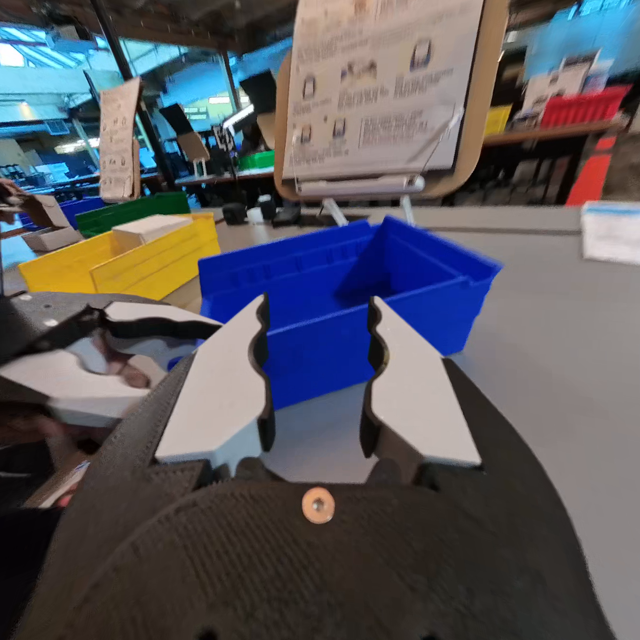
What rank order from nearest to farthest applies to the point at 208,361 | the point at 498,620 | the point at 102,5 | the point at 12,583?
the point at 498,620, the point at 208,361, the point at 12,583, the point at 102,5

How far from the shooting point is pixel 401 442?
6.6cm

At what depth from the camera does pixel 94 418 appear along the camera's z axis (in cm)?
13.4

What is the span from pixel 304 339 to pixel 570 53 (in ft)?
25.93

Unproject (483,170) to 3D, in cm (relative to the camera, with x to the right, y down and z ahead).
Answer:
(122.0, -111.1, 199.9)

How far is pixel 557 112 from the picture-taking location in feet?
4.25

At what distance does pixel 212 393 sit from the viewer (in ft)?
0.25

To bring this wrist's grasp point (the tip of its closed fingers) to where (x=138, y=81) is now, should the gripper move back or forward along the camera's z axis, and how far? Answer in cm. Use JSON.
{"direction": "forward", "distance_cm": 89.2}

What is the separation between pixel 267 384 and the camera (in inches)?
3.15

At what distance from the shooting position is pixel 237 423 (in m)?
0.07

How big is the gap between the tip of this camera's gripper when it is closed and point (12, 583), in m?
0.29

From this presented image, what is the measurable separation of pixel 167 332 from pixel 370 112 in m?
0.42

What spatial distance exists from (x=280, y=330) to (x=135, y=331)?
0.10 metres

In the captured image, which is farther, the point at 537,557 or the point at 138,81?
the point at 138,81

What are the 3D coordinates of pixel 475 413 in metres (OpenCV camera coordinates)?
(0.042, 0.025, 0.072)

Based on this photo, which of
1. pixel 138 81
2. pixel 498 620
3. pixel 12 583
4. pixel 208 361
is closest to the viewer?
pixel 498 620

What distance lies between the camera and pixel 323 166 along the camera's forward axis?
1.461 feet

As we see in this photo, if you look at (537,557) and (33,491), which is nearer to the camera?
(537,557)

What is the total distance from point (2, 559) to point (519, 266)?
25.72 inches

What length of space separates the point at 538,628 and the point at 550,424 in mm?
244

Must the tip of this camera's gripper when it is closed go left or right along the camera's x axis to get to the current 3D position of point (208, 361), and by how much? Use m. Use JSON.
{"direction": "left", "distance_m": 0.037}

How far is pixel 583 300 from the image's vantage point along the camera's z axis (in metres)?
0.34

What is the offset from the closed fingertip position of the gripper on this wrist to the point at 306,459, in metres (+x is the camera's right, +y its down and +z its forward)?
(-0.011, 0.131, 0.071)

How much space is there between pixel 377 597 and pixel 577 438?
25.9cm

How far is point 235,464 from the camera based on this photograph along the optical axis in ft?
0.22

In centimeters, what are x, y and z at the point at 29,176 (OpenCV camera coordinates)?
(-529.5, -260.6, 488.8)

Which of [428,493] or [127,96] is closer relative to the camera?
[428,493]
